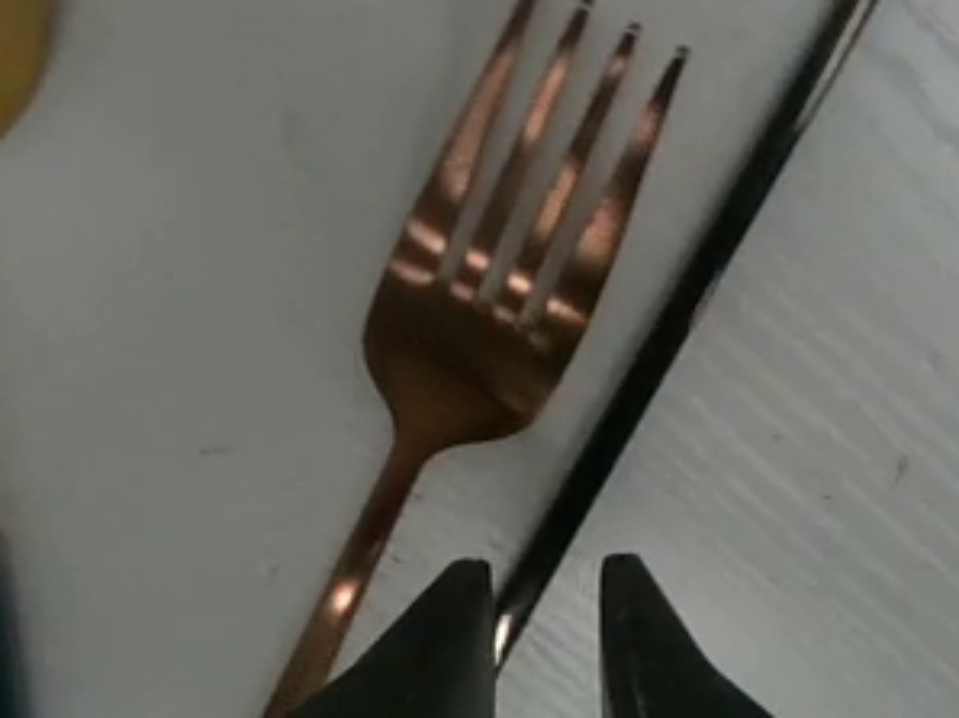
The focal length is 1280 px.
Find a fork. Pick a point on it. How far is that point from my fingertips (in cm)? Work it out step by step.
Where the fingertips would meet: pixel (547, 583), depth ≈ 14.9 cm
Fork: pixel (474, 326), depth ≈ 16.5 cm
Forward = object depth - fingertip depth = 16.5 - 14.9 = 1.6 cm
Right of the fingertips ≈ -1.0 cm
Down from the fingertips ≈ -3.1 cm
Distance = √(forward² + right² + down²) = √(1.6² + (-1.0)² + (-3.1)²) = 3.6 cm
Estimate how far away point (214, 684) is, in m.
0.19
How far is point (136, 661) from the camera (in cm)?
18.6
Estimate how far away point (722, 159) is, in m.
0.16
